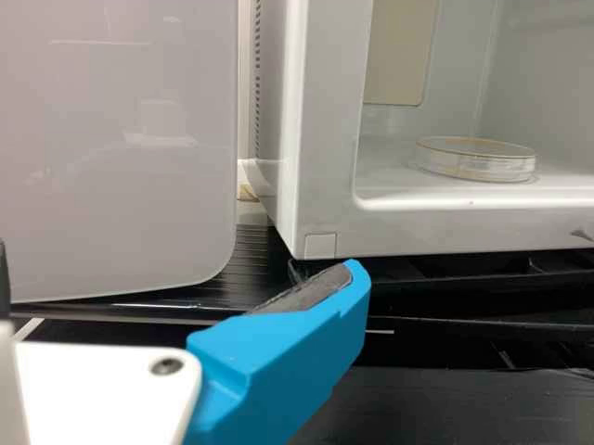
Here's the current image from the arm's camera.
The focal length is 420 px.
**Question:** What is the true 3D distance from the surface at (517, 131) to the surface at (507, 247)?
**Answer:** 22.1 cm

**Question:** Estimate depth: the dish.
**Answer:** 30.5 cm

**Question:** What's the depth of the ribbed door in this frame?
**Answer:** Not in the image

